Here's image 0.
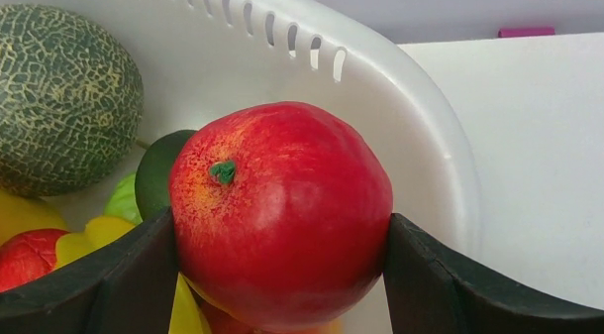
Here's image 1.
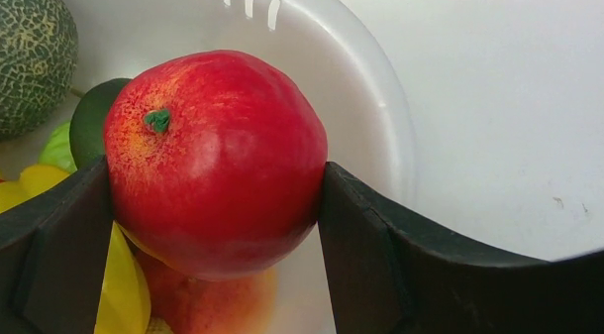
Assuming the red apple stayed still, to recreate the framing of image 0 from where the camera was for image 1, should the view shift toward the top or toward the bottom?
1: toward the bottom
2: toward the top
2
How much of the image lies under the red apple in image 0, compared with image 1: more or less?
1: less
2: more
1
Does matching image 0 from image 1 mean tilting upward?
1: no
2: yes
2
